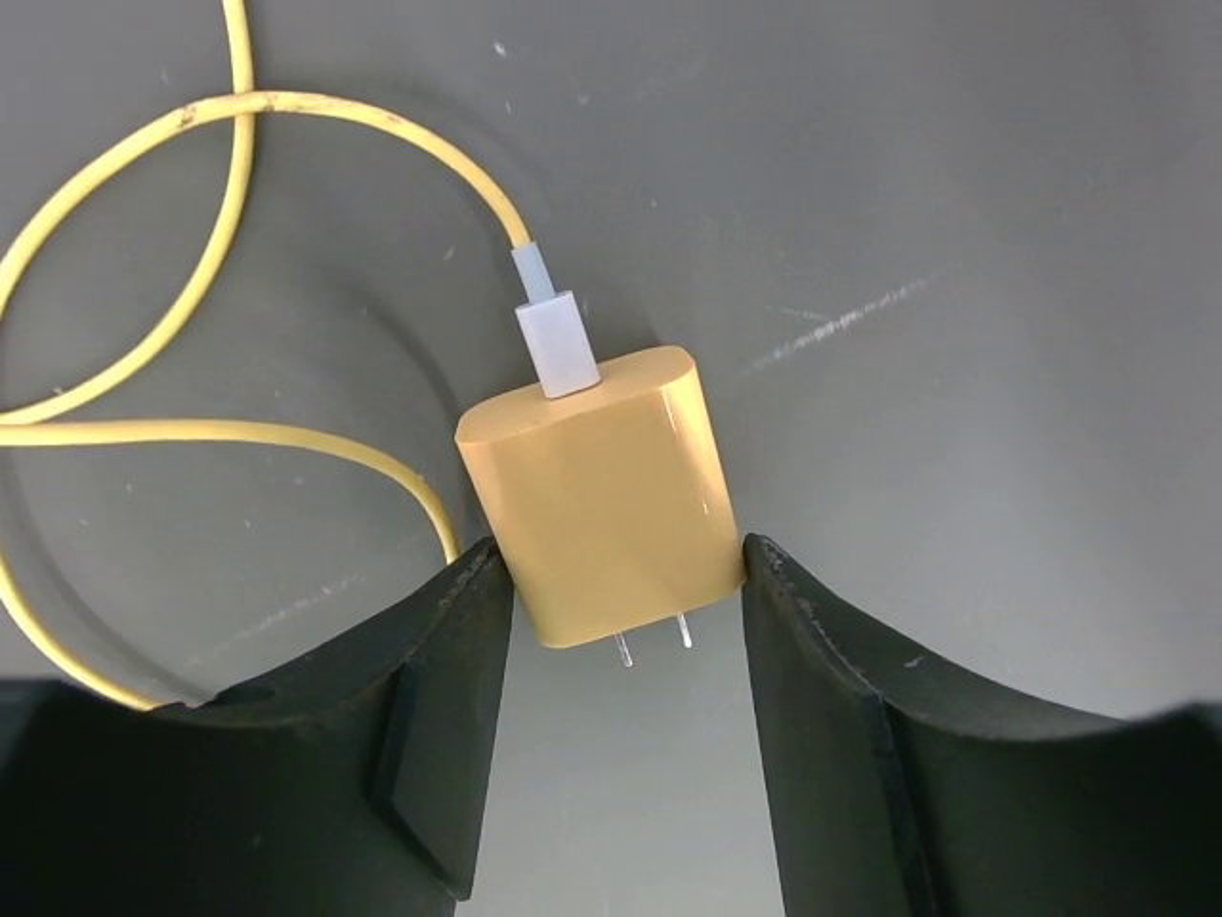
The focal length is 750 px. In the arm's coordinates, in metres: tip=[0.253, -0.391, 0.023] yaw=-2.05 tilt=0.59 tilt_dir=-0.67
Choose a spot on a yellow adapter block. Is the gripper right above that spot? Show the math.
Yellow adapter block: pixel (600, 482)
Where the gripper would land: (625, 555)
Offset right in the picture ≈ -0.007 m
Offset up in the picture ≈ 0.022 m
Picture right, in the arm's axes = (cos(yaw), sin(yaw)) = (cos(-2.05), sin(-2.05)) = (-0.461, -0.887)
Picture up, in the arm's axes = (-sin(yaw), cos(yaw)) = (0.887, -0.461)
Move = offset right · picture right + offset up · picture up = -0.007 · (-0.461, -0.887) + 0.022 · (0.887, -0.461) = (0.023, -0.004) m
Goal = tip + move = (0.253, -0.391) + (0.023, -0.004) = (0.276, -0.395) m
Length of the move = √(0.023² + (-0.004)²) = 0.023 m
Lined up (within 0.02 m)? 0.023 ≥ 0.02, so no
